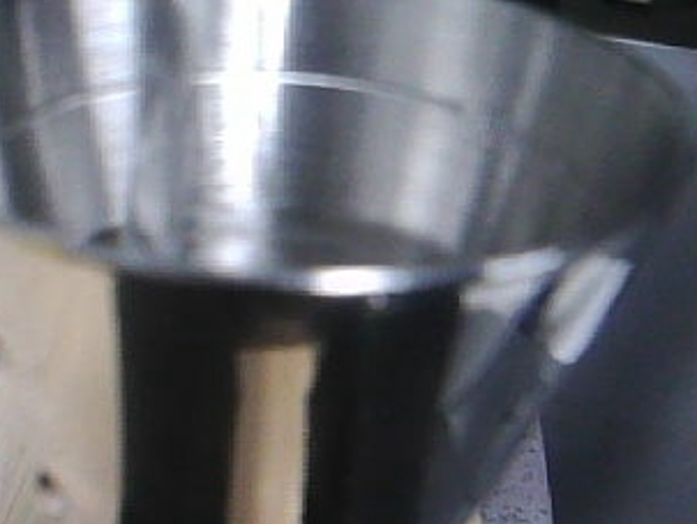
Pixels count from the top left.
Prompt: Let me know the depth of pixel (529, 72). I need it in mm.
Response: 105 millimetres.

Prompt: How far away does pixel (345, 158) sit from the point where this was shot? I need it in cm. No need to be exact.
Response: 12 centimetres.

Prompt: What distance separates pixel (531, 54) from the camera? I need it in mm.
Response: 105 millimetres.

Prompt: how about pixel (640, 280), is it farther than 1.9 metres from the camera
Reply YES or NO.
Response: NO.

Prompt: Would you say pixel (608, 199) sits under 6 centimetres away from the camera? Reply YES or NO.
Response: NO.

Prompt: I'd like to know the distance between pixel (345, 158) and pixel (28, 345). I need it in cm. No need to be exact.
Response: 6 centimetres.

